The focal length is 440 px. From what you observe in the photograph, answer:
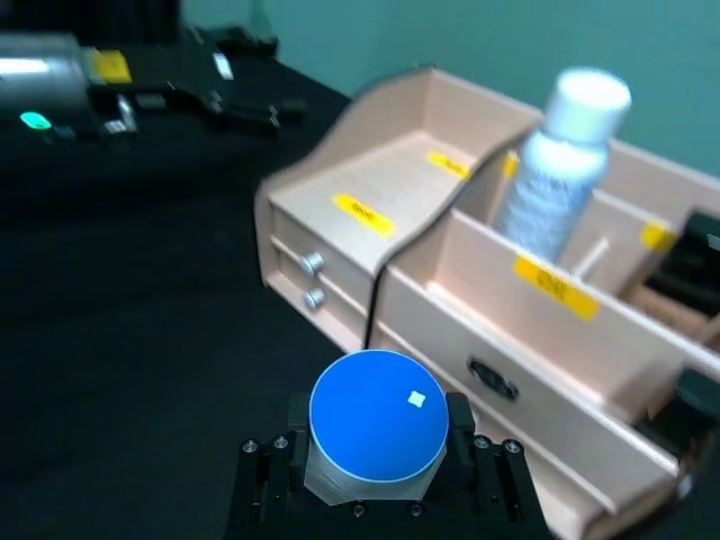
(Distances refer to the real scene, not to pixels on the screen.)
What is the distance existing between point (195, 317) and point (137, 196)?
17.7 centimetres

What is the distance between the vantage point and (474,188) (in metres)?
0.280

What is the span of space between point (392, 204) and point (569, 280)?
0.129 metres

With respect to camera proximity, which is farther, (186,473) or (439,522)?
(186,473)

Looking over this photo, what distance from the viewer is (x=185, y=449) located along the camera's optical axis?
0.259 m

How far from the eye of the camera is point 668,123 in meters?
0.390

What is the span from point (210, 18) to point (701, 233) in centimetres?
87.9

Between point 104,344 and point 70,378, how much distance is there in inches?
1.16

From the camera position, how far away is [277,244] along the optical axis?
33.2 cm

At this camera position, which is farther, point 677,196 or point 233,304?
point 233,304

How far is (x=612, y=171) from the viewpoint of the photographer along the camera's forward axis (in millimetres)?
301

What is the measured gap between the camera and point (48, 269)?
353mm

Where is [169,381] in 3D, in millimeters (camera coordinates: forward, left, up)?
(289, 123, -73)

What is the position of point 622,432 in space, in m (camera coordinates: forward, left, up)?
(0.190, -0.115, -0.070)

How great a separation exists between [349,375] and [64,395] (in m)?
0.222

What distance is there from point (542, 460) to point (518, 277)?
0.102 metres

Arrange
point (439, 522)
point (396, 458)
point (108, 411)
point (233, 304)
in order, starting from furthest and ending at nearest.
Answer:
point (233, 304) > point (108, 411) > point (396, 458) > point (439, 522)

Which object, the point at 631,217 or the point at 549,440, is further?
the point at 631,217

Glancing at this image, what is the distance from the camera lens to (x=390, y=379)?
156 millimetres

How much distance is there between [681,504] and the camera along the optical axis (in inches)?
6.75

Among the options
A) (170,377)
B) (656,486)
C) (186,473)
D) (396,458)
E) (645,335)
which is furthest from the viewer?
(170,377)

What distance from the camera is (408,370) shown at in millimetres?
158

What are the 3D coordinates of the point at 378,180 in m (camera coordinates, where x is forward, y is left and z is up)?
(0.334, -0.016, 0.068)
